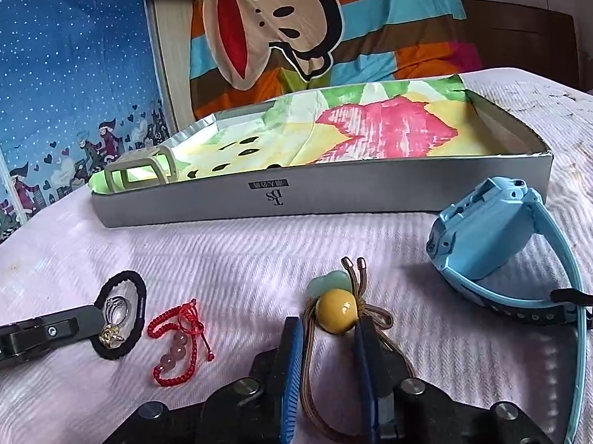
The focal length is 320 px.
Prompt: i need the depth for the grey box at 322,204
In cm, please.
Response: 18.0 centimeters

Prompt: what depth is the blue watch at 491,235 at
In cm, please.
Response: 11.9 centimeters

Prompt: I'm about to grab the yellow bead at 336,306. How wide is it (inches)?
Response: 0.6 inches

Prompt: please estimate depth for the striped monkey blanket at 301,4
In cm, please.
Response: 118.3 centimeters

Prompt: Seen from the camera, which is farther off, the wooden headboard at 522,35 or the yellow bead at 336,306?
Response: The wooden headboard

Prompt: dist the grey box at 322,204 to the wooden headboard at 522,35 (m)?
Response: 1.659 meters

